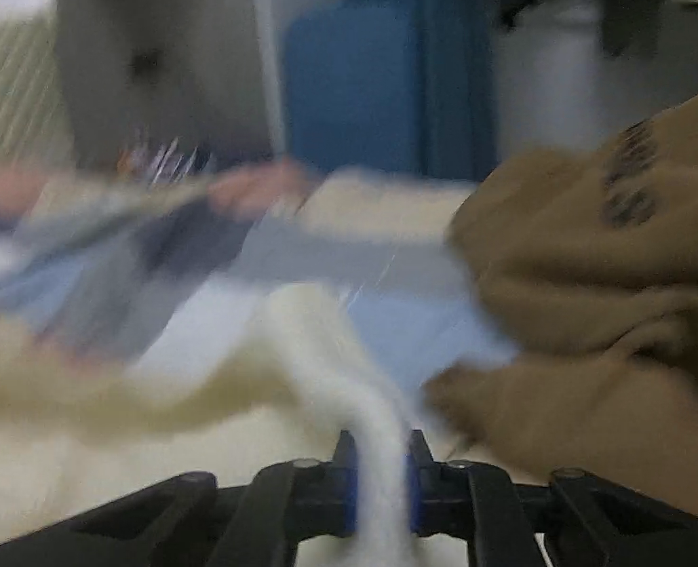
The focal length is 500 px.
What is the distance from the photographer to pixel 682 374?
0.275 m

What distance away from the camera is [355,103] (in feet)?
4.629

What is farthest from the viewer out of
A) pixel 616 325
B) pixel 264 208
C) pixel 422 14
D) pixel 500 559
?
pixel 422 14

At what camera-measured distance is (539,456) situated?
0.245 meters

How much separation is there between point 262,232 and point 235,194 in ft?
0.491

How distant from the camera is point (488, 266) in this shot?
0.424m

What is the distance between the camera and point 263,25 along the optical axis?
1371mm

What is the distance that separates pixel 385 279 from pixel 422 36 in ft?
5.961

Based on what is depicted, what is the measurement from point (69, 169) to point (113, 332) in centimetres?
93.7

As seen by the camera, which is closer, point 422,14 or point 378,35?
point 378,35

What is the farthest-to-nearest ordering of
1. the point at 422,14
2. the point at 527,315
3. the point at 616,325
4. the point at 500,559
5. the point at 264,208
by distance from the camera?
1. the point at 422,14
2. the point at 264,208
3. the point at 527,315
4. the point at 616,325
5. the point at 500,559

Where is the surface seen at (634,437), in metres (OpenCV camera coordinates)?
(0.159, 0.084, 0.238)

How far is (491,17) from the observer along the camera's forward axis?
188.3 centimetres

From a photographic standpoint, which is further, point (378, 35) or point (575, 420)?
point (378, 35)

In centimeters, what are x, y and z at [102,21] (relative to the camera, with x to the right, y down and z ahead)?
(-76.4, -81.7, 126.1)

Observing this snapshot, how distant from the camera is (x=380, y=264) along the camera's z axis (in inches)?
22.12

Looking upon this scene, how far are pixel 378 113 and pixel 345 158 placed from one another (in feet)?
0.553

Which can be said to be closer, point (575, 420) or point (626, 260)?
point (575, 420)

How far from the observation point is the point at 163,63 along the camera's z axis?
149.0 cm

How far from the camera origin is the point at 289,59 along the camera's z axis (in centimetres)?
142.6

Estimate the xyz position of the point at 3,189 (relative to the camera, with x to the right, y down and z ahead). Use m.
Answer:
(-0.646, -0.186, 0.763)

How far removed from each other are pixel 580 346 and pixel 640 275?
7.8 centimetres

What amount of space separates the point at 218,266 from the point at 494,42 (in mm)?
1908
